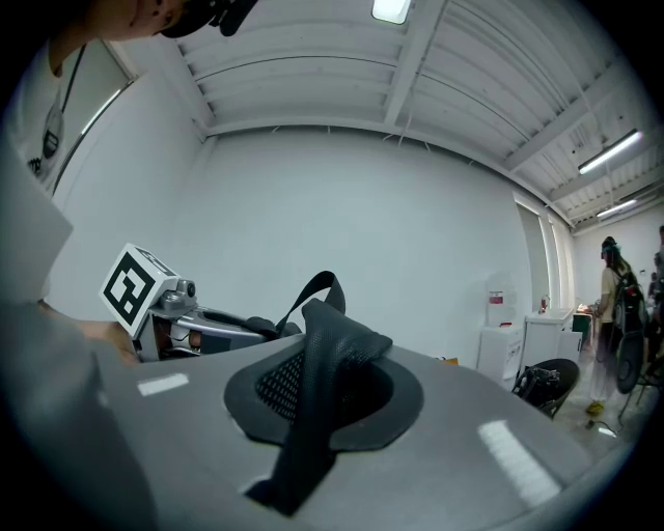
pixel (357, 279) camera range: 111.7 centimeters
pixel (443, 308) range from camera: 109.3 centimeters
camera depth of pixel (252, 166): 129.1 centimeters
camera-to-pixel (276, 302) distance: 106.5 centimeters
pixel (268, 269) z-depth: 111.2 centimeters
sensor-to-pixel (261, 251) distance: 113.6 centimeters
